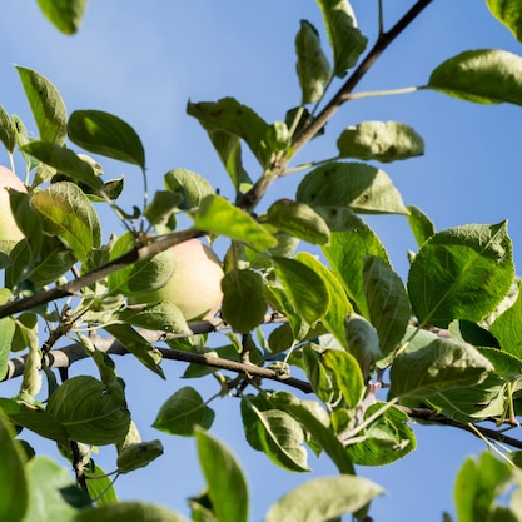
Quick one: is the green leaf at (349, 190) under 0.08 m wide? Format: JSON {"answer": true}
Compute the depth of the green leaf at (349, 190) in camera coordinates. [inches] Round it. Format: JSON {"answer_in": 29}
